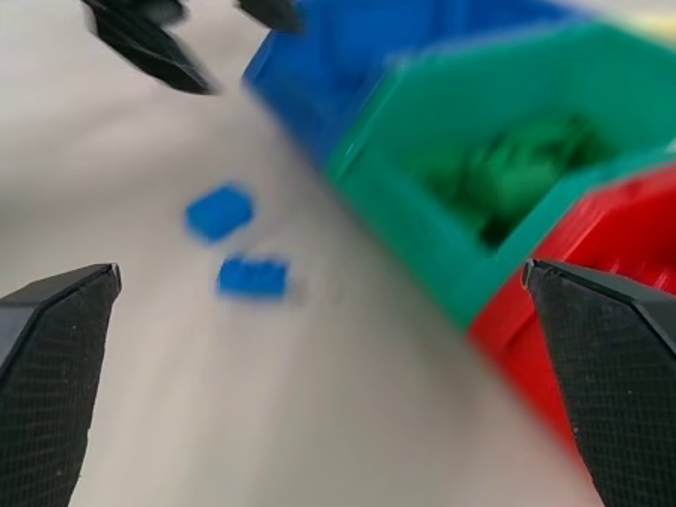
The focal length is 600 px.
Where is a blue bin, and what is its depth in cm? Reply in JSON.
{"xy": [453, 3], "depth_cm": 41.3}
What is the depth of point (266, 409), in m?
0.23
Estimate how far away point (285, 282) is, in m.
0.28
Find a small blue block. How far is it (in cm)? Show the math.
Location: (225, 210)
Endpoints: (192, 230), (249, 195)
Apparent span = sqrt((249 - 192)^2 + (230 - 195)^2) = 67 px
Physical span: about 3.4 cm
Distance = focal length * physical span / apparent span = 600 * 3.4 / 67 = 30.4 cm
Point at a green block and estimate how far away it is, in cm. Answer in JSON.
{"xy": [477, 144], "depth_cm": 32.4}
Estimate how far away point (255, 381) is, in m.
0.24
